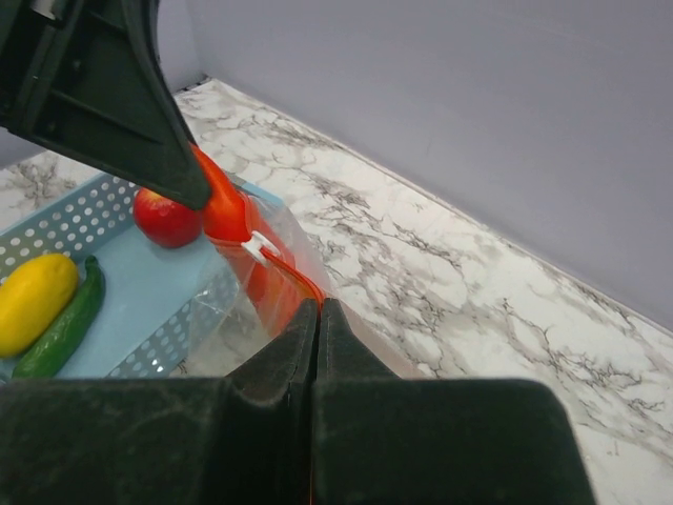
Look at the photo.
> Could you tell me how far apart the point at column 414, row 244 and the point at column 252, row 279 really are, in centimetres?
About 35.6 cm.
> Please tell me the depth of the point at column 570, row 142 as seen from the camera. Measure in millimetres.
419 mm or so.
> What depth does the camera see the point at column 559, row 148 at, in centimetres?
43.0 cm from the camera.
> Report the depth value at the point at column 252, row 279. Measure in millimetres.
It's about 190 mm away.
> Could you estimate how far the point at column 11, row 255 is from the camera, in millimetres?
Its depth is about 412 mm.
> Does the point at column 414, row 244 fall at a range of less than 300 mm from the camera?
No.
